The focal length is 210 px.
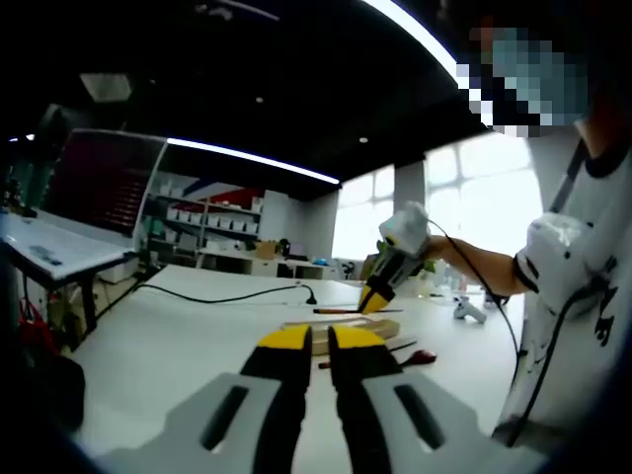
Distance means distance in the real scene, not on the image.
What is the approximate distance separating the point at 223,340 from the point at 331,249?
4.420 metres

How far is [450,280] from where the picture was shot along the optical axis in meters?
1.371

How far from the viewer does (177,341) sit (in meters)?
0.224

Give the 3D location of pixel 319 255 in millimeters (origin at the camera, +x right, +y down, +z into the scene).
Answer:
(-33, 495, 5029)

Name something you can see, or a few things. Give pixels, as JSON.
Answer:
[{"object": "case", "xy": [347, 323]}]

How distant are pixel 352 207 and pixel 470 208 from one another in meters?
2.529

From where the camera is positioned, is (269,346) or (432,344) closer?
(269,346)

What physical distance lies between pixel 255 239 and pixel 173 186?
2565 mm

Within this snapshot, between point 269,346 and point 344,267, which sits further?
point 344,267

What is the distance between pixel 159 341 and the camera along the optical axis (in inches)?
7.91

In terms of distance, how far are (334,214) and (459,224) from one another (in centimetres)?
297.1

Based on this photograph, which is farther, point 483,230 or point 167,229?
point 167,229

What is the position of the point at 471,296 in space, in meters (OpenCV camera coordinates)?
(0.857, 0.351, 0.905)

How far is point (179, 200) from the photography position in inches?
160.92

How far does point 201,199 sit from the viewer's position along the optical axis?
14.468 ft

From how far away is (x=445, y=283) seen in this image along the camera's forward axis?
1419 mm

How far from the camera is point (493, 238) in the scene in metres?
1.813

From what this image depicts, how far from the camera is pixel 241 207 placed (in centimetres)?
485.1
